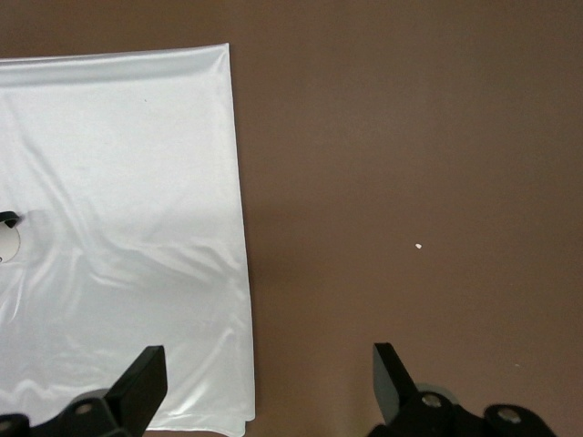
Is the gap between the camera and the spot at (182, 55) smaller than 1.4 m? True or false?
true
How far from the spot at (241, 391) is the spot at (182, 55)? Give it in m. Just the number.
0.609
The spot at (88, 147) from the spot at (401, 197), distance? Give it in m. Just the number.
0.543
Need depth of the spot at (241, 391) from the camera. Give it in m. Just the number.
0.666
